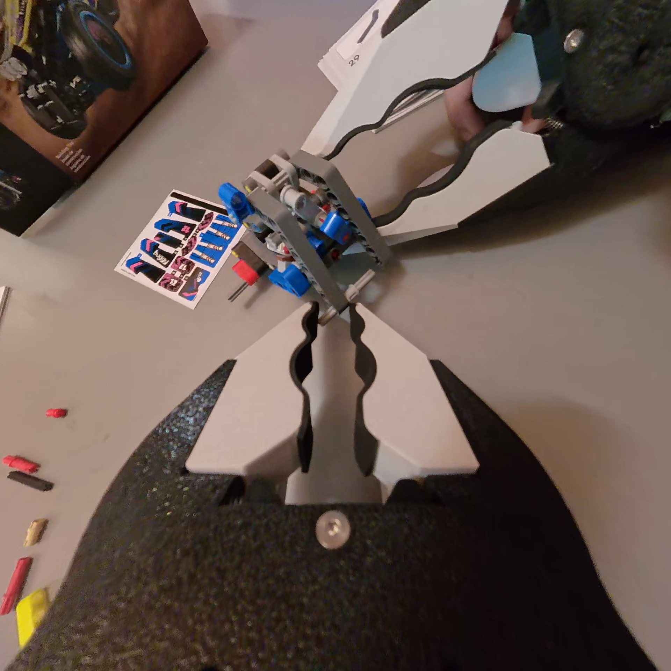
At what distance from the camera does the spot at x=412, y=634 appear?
3.9 cm.
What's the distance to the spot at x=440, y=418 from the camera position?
7.6 cm.
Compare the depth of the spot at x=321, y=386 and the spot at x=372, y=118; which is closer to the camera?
The spot at x=372, y=118.
